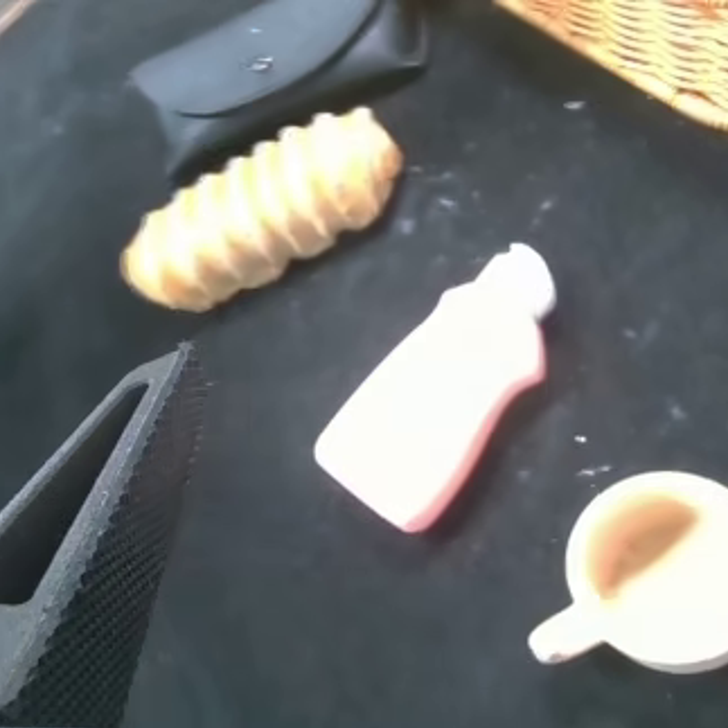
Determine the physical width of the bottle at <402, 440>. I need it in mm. 49 millimeters.
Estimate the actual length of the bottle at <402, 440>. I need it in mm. 115 millimeters.
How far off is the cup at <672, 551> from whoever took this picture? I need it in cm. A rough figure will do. 24 centimeters.
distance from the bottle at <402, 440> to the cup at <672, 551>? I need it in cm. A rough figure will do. 10 centimeters.
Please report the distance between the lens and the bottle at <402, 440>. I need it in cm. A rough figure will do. 27 centimeters.
